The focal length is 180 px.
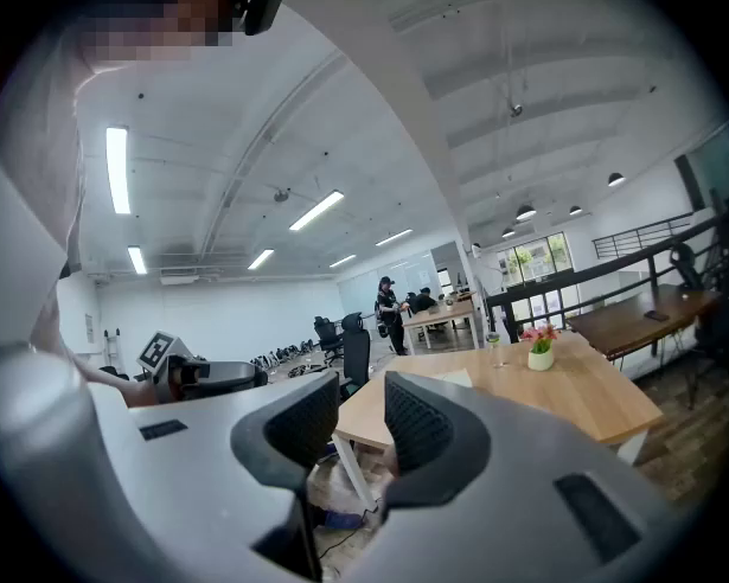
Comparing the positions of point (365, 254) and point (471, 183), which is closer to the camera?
point (471, 183)

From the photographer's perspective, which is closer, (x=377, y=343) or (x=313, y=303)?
(x=377, y=343)

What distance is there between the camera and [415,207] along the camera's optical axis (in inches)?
192.80

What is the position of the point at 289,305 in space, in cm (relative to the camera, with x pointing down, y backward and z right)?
(48.4, -596.4, -260.9)

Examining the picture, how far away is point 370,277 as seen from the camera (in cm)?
637.7

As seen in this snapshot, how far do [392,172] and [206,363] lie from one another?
4057 millimetres

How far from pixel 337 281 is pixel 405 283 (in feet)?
9.682

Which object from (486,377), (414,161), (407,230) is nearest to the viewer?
(486,377)

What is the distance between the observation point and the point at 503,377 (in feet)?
2.059

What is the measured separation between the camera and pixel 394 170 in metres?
3.159

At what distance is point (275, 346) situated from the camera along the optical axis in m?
5.184

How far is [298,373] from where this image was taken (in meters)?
3.530

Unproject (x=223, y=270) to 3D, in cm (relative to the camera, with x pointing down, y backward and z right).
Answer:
(-55.6, -417.2, -390.6)

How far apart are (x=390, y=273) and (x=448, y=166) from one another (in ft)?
15.643

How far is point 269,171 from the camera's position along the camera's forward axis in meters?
2.365

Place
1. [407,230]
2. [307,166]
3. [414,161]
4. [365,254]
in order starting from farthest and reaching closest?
1. [365,254]
2. [407,230]
3. [414,161]
4. [307,166]

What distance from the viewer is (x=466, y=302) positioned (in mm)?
2611

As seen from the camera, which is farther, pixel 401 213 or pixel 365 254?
pixel 365 254

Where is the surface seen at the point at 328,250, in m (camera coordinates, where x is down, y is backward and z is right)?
(-1.522, -6.464, -1.324)

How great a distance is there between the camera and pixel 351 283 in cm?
671.2

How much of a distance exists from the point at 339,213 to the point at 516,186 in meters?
5.176

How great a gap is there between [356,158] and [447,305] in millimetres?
2873

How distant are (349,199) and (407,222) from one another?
2.616 m
